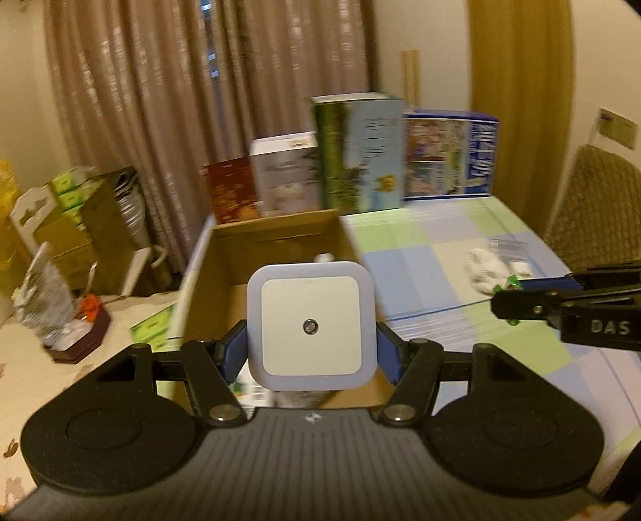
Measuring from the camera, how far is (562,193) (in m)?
0.82

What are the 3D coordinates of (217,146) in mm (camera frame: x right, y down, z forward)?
(-498, -559, 1431)

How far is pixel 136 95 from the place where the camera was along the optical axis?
1.17m

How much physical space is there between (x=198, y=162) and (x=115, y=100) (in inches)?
24.14

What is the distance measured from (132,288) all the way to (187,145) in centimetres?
81.7

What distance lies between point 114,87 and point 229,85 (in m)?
0.65

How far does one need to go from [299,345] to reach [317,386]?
2.1 centimetres

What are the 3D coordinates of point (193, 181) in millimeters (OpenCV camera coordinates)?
(-671, -407, 1548)

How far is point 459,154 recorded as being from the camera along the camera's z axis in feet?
2.17

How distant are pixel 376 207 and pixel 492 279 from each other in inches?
13.29

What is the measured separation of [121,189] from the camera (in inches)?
46.98

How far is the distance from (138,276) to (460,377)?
135.1 centimetres

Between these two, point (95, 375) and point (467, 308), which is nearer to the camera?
point (95, 375)

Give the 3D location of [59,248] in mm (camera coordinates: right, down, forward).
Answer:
(-942, -22, 807)

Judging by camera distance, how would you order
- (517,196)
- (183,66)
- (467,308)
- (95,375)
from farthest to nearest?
(183,66)
(517,196)
(467,308)
(95,375)

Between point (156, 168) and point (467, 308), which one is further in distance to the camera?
point (156, 168)

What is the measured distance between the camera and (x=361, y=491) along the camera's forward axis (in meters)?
0.04

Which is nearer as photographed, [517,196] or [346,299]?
[346,299]

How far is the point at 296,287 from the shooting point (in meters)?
0.13

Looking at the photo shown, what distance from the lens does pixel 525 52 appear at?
566 millimetres

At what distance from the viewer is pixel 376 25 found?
3.724 ft

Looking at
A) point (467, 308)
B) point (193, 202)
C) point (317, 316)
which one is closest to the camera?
point (317, 316)

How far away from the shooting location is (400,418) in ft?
0.19
